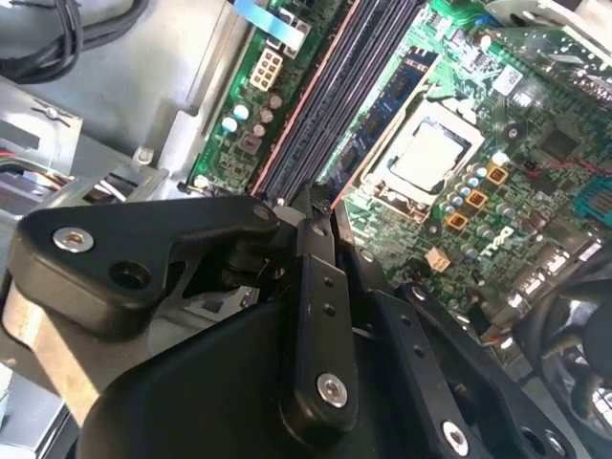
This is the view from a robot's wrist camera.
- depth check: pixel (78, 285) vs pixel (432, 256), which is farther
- pixel (432, 256)
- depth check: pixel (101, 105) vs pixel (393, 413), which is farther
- pixel (101, 105)
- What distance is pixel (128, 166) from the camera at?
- 22.4 centimeters
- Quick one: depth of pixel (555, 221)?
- 25.3 centimeters
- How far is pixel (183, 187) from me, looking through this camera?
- 23.4 centimeters
